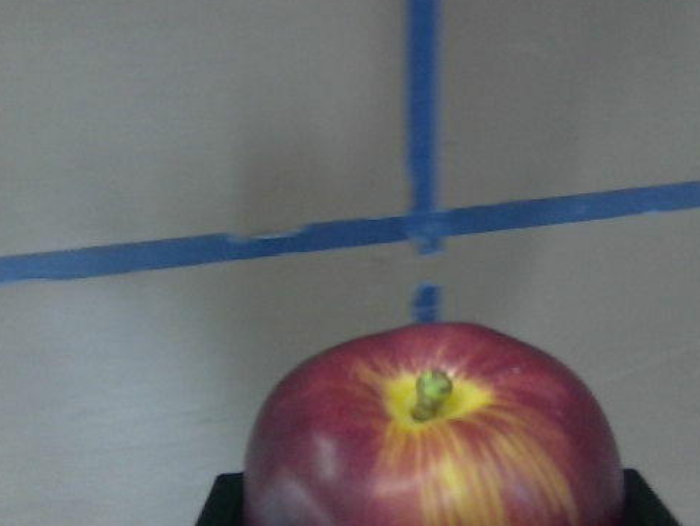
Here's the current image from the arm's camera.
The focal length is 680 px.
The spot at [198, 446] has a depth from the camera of 9.9 inches.
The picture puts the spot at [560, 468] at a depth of 5.3 inches.
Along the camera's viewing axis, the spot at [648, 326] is 10.0 inches out.
